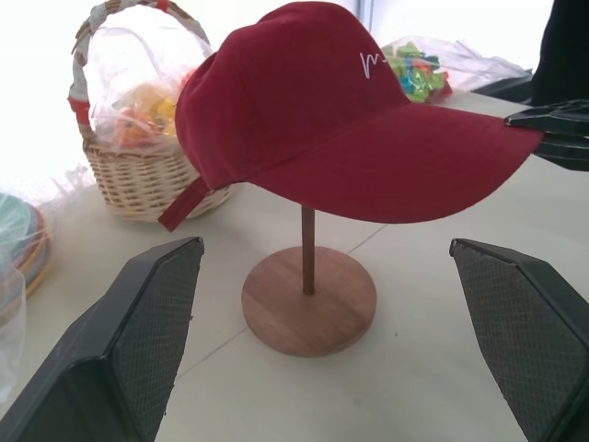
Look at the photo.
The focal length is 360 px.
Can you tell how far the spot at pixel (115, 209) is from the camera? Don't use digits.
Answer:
Forty-six centimetres
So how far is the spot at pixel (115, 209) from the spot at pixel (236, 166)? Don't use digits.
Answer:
Thirty-two centimetres
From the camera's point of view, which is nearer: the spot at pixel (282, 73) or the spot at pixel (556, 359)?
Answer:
The spot at pixel (556, 359)
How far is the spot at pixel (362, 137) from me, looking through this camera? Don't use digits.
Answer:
Twenty-one centimetres
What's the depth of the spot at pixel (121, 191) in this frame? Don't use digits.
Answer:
Forty-four centimetres
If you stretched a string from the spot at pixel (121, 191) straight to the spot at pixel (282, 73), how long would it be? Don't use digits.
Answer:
Thirty-two centimetres
